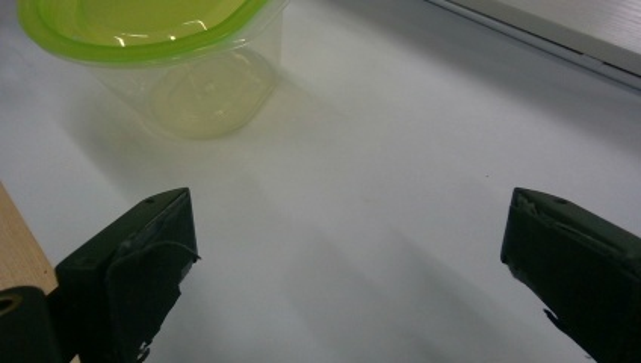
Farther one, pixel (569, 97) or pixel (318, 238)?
Pixel (569, 97) is deeper.
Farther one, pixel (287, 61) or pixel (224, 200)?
Pixel (287, 61) is deeper.
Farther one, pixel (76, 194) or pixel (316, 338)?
Pixel (76, 194) is deeper.
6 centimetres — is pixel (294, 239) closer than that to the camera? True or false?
False.
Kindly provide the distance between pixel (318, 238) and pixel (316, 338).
My estimate is 4 centimetres.
